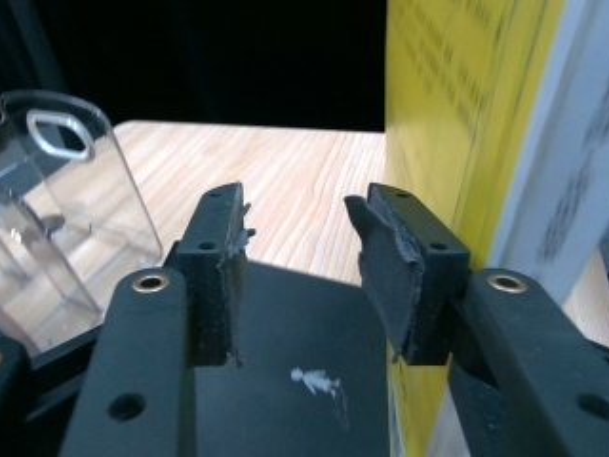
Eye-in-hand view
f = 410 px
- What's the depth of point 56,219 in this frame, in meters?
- Approximately 0.424 meters.
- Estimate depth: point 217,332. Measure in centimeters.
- Approximately 8.3 centimeters.
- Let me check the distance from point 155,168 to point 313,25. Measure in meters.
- Approximately 0.693 meters.
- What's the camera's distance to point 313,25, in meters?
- Approximately 1.013 meters.
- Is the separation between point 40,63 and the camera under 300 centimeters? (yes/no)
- Yes.
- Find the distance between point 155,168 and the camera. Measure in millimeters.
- Approximately 503 millimeters.
